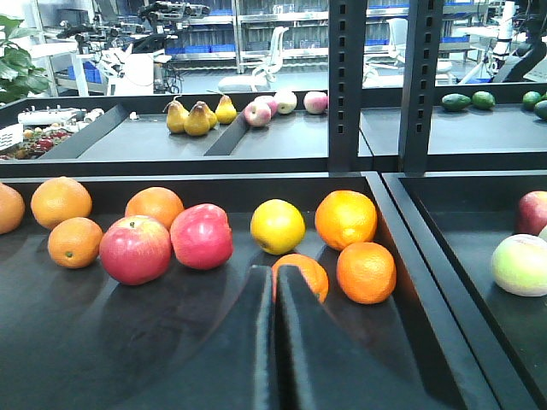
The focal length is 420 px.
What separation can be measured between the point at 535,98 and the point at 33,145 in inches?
57.62

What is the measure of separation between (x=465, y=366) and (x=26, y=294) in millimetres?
546

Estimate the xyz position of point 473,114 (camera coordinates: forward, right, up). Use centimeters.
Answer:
(131.9, 62.2, 24.0)

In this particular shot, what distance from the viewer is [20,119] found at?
4.441 feet

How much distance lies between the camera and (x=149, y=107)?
1.507 meters

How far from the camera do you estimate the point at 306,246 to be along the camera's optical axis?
66.8 cm

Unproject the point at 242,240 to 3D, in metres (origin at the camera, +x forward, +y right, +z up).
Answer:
(0.697, -0.047, -0.079)

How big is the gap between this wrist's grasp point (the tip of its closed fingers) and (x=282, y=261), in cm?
39.9

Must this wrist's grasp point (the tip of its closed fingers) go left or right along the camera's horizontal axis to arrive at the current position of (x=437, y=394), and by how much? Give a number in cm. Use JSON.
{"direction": "right", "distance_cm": 14.9}

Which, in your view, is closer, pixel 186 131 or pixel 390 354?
pixel 390 354

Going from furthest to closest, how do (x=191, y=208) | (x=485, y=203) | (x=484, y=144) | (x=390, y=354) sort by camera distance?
(x=484, y=144) > (x=485, y=203) > (x=191, y=208) > (x=390, y=354)

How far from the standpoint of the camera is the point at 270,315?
9.4 cm

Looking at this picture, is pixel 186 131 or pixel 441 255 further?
pixel 186 131

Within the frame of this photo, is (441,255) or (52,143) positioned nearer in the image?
(441,255)

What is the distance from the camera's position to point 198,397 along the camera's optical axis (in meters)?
0.060

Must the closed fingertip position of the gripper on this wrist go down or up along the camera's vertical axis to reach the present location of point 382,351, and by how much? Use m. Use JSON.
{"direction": "down", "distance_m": 0.142}

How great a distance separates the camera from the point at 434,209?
74.8cm

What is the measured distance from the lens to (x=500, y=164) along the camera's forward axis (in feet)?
2.679

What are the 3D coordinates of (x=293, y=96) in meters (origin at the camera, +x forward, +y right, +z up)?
(1.407, 0.075, 0.317)

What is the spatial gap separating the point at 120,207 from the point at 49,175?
0.211 meters

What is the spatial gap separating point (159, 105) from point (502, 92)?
1151 millimetres

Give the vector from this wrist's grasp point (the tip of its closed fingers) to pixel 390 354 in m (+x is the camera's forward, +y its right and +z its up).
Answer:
(0.337, 0.127, -0.143)

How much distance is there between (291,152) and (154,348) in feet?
2.255

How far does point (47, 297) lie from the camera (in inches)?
22.75

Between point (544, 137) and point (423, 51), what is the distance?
62.2 cm

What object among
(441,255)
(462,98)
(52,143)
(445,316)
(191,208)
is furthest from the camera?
(462,98)

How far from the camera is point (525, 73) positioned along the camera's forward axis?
2.137 meters
